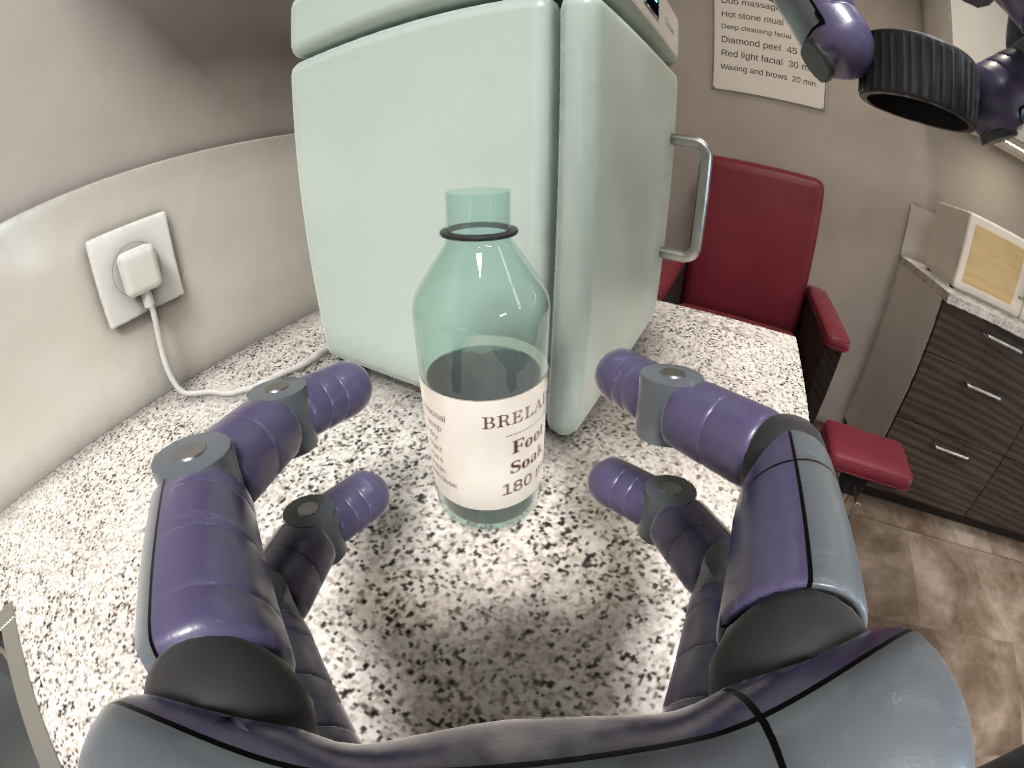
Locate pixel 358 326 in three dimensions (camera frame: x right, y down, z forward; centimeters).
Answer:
(-12.2, -4.6, 32.3)

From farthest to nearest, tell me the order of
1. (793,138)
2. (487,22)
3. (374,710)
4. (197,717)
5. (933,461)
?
(793,138) → (933,461) → (487,22) → (374,710) → (197,717)

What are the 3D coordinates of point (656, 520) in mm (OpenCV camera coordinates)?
(48, 45, 131)

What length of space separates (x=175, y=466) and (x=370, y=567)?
15.3 cm

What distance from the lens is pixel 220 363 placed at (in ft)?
1.252

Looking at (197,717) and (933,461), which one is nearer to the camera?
(197,717)

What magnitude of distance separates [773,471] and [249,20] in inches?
21.62

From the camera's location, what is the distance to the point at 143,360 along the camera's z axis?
0.988 feet

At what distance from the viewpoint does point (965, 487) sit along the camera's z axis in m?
0.940

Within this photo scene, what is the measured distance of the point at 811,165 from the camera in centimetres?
123.9

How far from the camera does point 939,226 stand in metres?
0.898

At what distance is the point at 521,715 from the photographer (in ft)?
0.452

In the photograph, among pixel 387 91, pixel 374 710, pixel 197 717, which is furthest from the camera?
pixel 387 91

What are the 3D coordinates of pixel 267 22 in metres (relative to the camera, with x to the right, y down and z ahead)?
(-0.263, -0.389, 0.287)

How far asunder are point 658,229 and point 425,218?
0.215 m

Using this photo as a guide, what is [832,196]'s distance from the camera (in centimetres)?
124.9

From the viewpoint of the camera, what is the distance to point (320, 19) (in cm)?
19.8

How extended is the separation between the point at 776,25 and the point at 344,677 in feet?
6.755

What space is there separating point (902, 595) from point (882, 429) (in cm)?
60.7

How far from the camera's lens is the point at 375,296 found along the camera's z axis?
0.972ft

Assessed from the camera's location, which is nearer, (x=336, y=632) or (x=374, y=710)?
(x=374, y=710)

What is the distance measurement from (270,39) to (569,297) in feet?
1.461

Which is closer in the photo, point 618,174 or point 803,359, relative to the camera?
point 618,174
